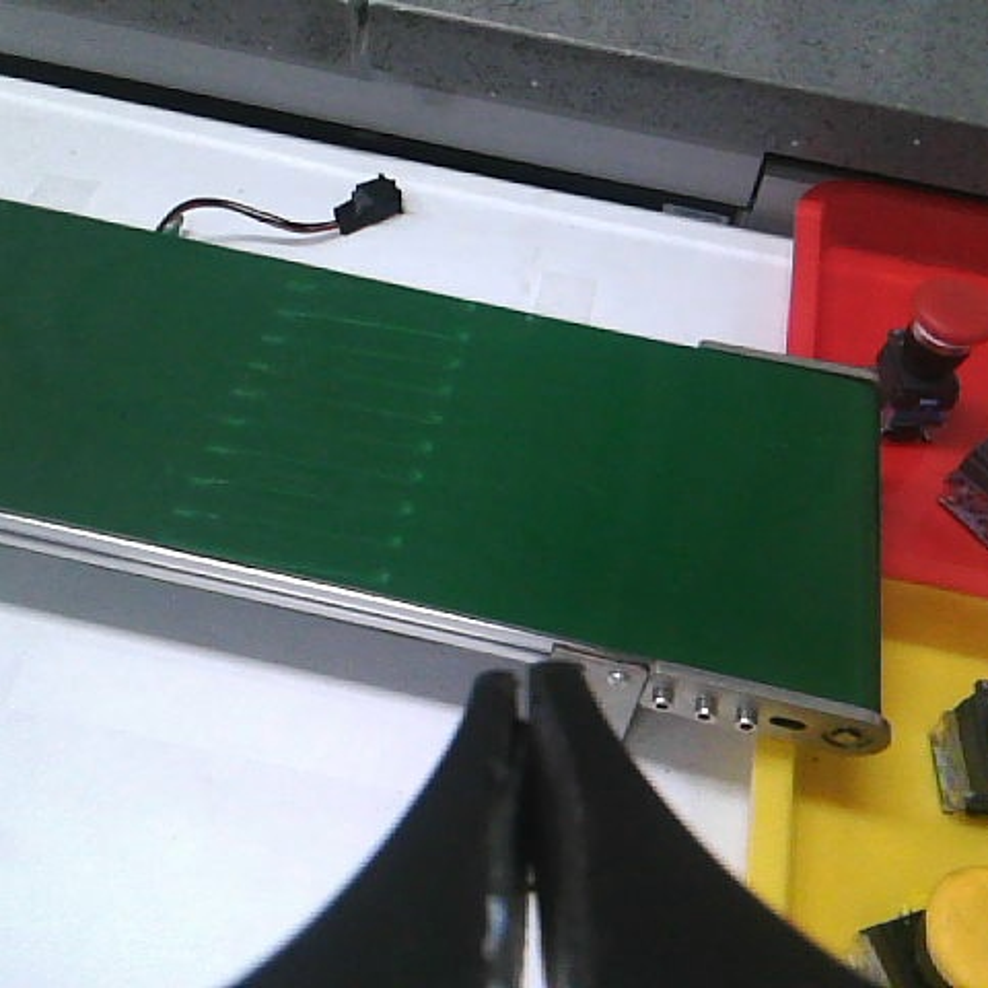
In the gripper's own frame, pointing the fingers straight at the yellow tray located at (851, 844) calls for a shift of 118 millimeters right and 190 millimeters down.
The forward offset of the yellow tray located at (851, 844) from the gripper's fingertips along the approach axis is 206 millimeters.
